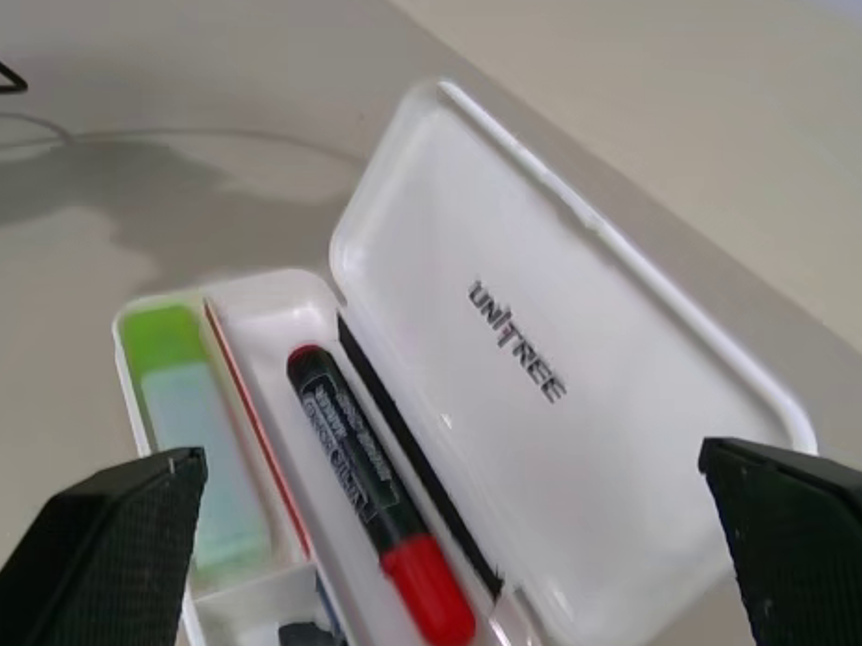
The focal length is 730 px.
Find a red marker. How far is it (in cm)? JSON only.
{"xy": [413, 561], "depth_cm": 22.3}
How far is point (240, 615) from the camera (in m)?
0.217
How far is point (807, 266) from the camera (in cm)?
38.0
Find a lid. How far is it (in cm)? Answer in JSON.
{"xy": [558, 381], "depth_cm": 22.7}
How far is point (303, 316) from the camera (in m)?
0.321
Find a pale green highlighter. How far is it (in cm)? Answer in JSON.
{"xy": [173, 368], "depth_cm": 27.4}
